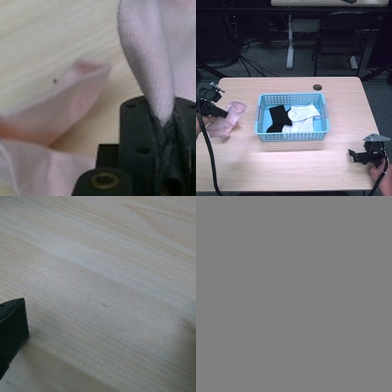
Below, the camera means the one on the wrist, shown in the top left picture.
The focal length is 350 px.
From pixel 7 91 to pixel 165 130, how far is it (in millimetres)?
189

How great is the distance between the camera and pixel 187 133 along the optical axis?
9.2 cm

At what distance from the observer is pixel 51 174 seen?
0.706 ft

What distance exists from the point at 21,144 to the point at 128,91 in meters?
0.098

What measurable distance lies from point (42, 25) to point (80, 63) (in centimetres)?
4.4

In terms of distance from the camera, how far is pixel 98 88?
0.788 feet

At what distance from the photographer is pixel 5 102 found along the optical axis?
27.5 cm

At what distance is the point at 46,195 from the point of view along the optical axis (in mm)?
210

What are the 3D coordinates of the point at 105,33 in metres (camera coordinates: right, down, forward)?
(0.007, -0.050, 0.274)

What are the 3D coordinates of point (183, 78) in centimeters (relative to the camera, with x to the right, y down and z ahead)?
(3.9, -0.9, 15.8)

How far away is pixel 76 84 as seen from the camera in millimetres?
219

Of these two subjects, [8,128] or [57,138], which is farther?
[57,138]

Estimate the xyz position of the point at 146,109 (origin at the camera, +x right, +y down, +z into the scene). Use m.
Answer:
(0.016, 0.004, 0.116)

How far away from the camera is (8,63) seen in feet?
0.915

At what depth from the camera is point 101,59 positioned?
27.2 cm

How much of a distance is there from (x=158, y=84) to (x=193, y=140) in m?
0.030

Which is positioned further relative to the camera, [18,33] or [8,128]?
[18,33]

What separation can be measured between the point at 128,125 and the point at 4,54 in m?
0.203

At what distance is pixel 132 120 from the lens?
0.103 meters

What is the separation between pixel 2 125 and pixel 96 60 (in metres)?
0.099
